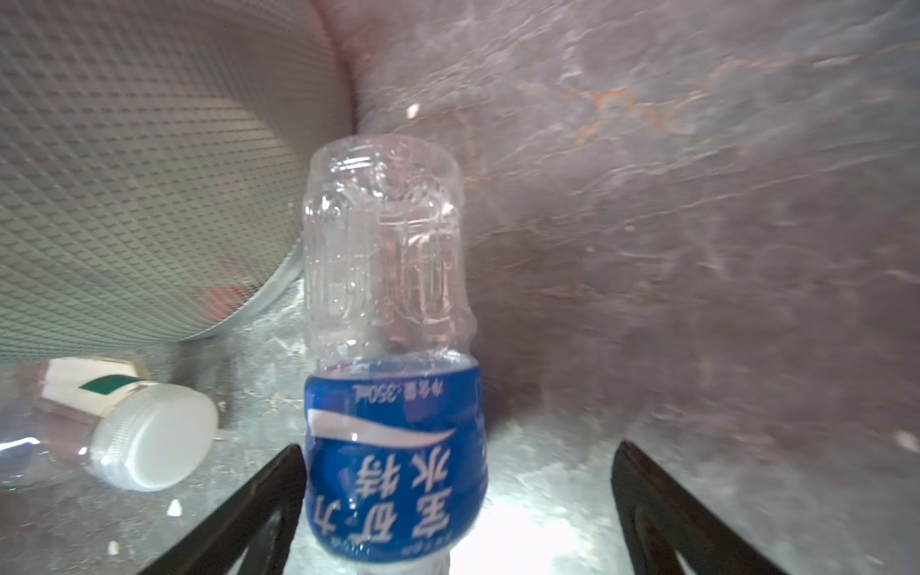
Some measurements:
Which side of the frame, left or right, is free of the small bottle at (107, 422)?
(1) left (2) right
2
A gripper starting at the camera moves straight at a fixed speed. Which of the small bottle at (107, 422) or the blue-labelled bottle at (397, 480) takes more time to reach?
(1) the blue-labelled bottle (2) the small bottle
2
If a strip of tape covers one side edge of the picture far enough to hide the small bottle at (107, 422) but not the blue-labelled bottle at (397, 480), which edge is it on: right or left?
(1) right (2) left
2
